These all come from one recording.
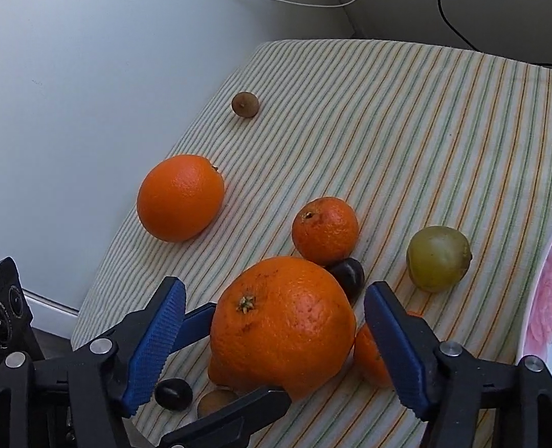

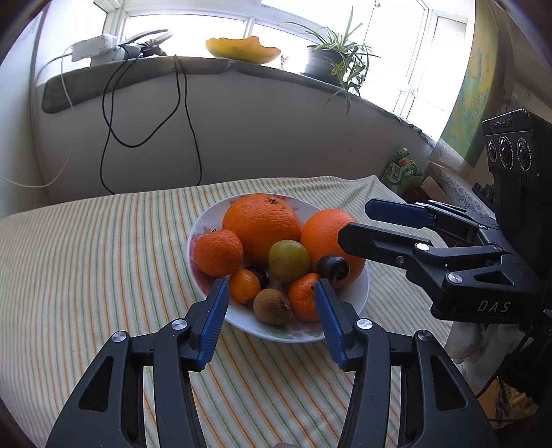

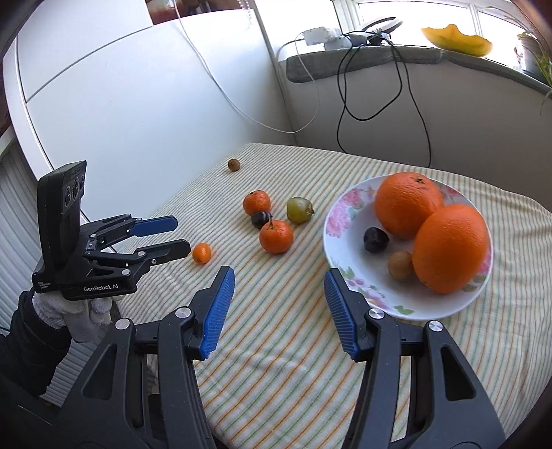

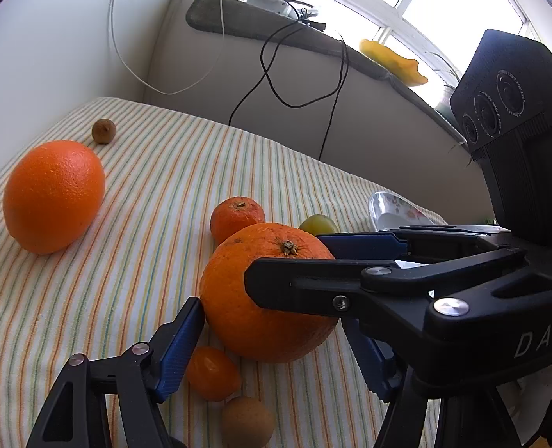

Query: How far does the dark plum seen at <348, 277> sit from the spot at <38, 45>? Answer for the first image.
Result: 33.6 cm.
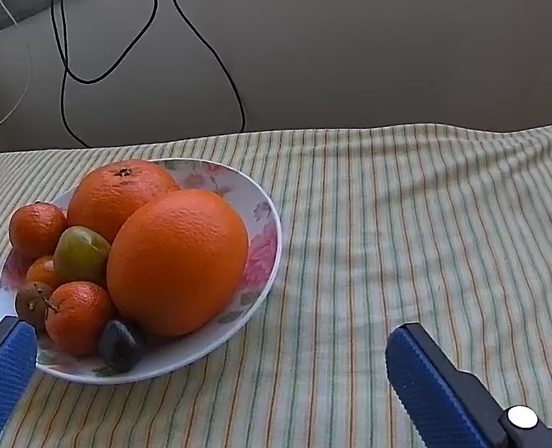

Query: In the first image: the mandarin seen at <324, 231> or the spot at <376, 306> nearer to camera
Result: The spot at <376, 306>.
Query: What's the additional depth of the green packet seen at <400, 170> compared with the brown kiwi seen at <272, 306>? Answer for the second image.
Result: 60.3 cm.
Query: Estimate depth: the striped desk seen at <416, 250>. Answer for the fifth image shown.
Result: 25.5 cm.
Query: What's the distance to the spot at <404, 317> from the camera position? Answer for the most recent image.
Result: 21.9 cm.
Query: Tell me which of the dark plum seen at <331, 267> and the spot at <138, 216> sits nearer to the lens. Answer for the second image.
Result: The dark plum seen at <331, 267>.
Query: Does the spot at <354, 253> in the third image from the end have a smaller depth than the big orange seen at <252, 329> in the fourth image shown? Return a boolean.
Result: False
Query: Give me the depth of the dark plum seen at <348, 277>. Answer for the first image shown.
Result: 16.1 cm.
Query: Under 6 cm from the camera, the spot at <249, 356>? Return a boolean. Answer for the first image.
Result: False
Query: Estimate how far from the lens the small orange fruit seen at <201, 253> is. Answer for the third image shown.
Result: 25.1 cm.
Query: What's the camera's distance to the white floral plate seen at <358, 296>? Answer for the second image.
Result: 17.7 cm.
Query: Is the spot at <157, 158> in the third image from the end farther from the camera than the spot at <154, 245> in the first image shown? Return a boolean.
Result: True
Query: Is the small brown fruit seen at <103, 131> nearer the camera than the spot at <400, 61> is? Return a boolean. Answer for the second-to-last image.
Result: True
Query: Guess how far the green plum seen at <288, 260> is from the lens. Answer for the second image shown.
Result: 15.7 cm.
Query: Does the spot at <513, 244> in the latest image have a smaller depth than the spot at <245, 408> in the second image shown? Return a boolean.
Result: False
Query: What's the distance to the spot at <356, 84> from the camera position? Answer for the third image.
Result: 40.5 cm.
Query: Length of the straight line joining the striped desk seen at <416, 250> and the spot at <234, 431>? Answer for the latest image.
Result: 14.9 cm.
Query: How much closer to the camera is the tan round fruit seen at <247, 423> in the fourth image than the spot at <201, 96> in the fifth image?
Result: 48.2 cm.
